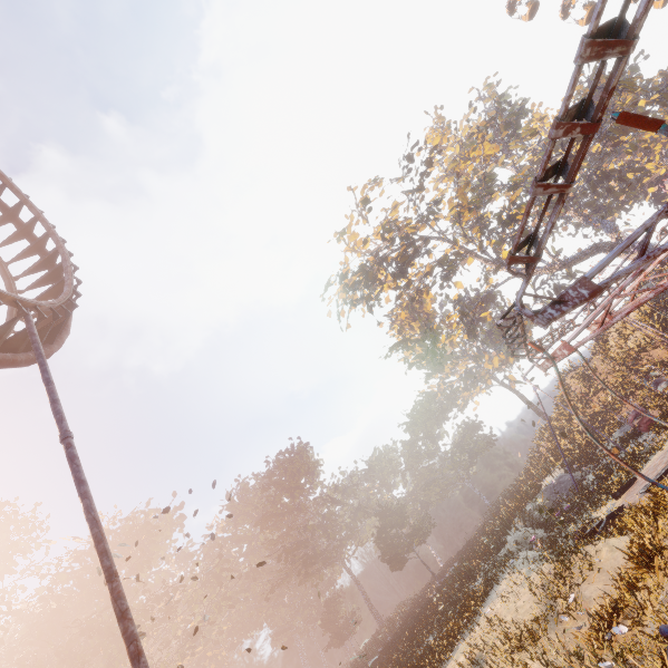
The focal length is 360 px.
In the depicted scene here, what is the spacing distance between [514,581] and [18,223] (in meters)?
23.0

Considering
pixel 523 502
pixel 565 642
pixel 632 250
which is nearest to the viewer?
pixel 565 642

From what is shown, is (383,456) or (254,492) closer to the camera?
(383,456)

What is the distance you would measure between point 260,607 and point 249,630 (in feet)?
29.8

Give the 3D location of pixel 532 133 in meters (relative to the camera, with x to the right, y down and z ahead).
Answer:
(15.50, -15.66, 27.10)

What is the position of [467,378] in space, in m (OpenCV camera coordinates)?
(19.14, 6.23, 50.47)

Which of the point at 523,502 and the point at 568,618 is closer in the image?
the point at 568,618

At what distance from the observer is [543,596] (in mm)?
10083

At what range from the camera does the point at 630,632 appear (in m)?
7.09

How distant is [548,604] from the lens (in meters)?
9.60

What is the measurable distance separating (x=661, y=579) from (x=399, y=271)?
2552 centimetres

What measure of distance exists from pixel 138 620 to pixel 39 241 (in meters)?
44.8

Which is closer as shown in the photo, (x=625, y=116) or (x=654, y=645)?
(x=625, y=116)

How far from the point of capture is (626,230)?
20.5m

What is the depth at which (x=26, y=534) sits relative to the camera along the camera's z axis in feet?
157

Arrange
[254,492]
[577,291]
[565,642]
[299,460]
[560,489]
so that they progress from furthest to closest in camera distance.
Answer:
[254,492] → [299,460] → [560,489] → [565,642] → [577,291]

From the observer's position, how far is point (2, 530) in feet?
152

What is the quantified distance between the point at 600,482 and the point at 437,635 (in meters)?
10.4

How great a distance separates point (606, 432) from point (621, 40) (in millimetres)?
29084

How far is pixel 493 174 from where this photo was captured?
35241mm

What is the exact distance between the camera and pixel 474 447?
5370 centimetres

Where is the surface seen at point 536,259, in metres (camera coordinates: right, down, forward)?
(1.28, -0.47, 2.21)

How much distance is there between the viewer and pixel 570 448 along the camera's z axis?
27.5m
